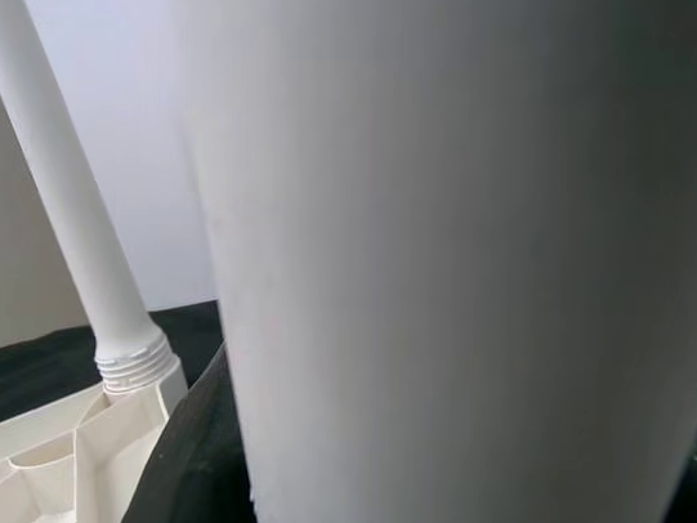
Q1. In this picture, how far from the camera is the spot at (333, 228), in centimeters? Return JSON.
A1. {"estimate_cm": 4.8}

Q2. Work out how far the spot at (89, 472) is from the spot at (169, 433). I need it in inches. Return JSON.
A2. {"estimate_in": 12.9}

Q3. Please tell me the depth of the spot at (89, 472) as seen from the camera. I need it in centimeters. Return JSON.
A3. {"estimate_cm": 34.0}

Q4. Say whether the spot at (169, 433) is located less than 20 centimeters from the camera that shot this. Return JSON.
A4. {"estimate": true}

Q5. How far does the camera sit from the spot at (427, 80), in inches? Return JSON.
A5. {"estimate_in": 1.6}

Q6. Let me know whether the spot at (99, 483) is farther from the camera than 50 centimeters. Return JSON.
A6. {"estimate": false}

